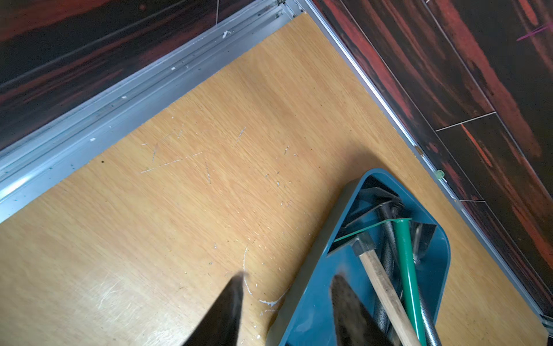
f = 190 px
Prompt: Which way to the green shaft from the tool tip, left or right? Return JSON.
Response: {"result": "right"}

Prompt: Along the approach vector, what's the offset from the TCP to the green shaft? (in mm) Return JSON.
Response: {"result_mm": 195}

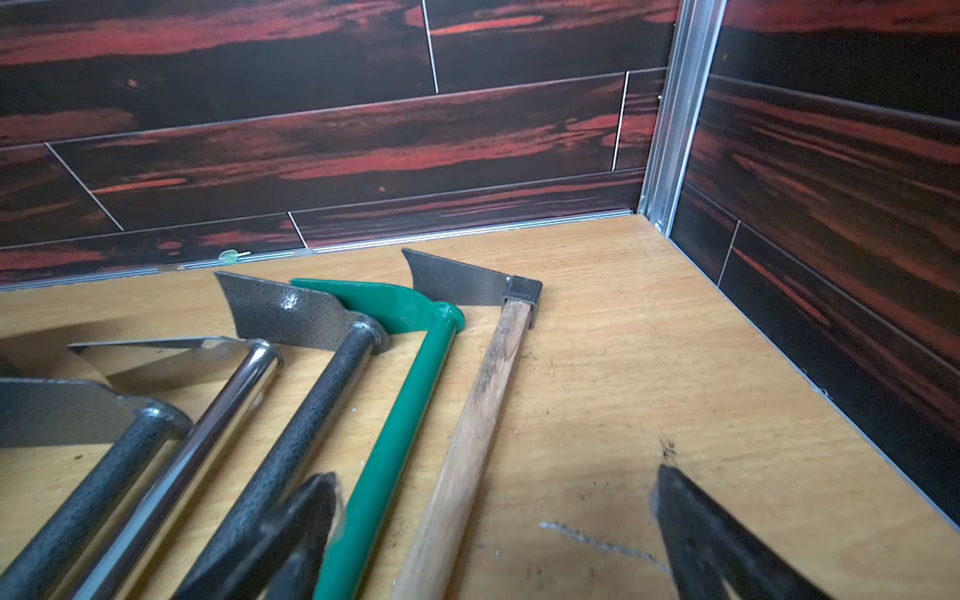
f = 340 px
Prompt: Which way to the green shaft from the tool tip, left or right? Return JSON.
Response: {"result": "left"}

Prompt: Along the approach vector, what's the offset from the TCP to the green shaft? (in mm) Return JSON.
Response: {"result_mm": 29}

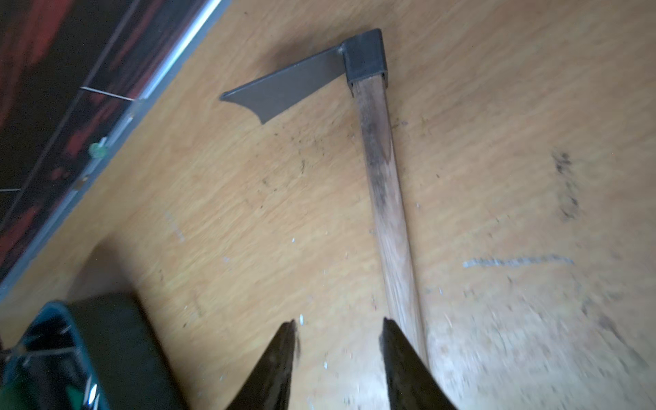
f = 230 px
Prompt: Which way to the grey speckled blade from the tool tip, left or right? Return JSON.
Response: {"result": "left"}

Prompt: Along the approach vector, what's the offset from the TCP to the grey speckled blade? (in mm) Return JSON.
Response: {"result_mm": 150}

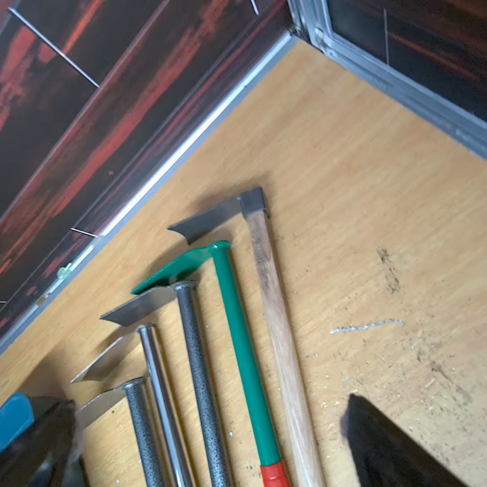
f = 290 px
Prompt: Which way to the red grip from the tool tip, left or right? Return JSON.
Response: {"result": "right"}

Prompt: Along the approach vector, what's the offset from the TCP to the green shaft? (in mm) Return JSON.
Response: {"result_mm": 186}

